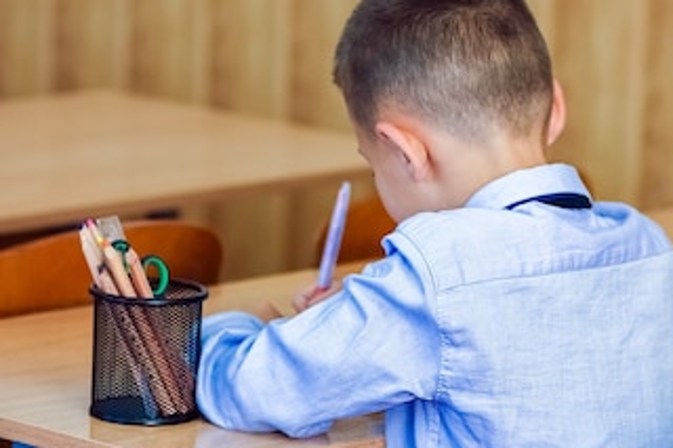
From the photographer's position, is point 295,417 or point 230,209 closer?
point 295,417

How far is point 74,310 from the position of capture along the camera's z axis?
157 inches

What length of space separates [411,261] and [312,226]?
133 inches

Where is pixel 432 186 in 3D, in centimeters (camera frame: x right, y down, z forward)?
(10, -4, 332)

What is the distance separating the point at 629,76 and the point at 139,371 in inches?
105

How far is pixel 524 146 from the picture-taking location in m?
3.33

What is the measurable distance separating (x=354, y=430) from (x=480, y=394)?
19 centimetres

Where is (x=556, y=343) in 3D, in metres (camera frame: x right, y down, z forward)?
(0.21, 0.11, 3.20)

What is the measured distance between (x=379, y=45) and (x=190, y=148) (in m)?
2.28

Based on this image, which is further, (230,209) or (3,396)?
(230,209)

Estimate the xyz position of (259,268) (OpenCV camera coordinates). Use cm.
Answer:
(-15, 9, 664)

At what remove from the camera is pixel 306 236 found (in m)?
6.54

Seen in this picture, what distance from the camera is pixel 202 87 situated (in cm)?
672

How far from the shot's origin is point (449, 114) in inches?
130

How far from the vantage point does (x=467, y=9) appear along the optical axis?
3340 millimetres

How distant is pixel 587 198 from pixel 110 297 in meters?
0.50

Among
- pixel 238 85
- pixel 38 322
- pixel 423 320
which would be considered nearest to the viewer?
pixel 423 320

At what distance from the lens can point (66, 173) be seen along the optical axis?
519 cm

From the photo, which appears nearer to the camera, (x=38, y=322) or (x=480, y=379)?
(x=480, y=379)

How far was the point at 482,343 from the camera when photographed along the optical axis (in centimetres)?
314

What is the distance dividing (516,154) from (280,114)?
322 centimetres

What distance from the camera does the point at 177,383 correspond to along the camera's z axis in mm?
3242

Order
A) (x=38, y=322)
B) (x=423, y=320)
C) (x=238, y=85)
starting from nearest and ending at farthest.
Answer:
(x=423, y=320), (x=38, y=322), (x=238, y=85)
